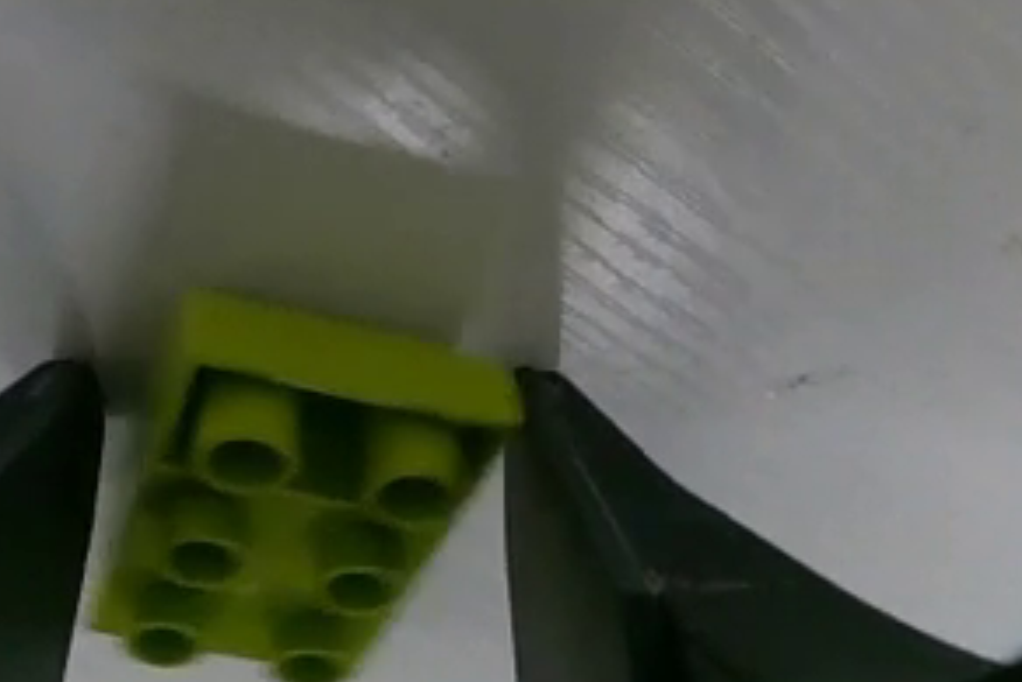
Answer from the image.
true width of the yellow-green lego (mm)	32
